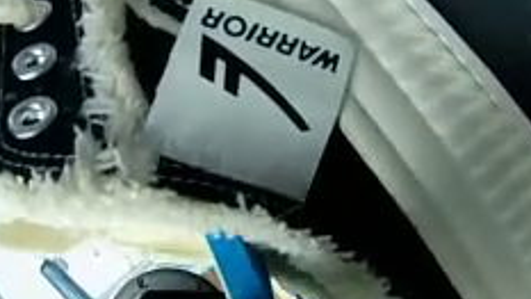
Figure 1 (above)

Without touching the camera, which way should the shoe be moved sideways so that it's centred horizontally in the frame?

left

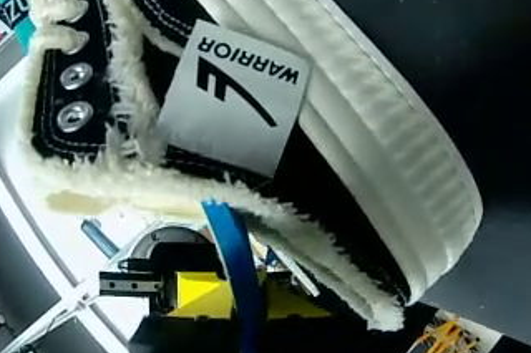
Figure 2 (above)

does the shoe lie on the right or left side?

right

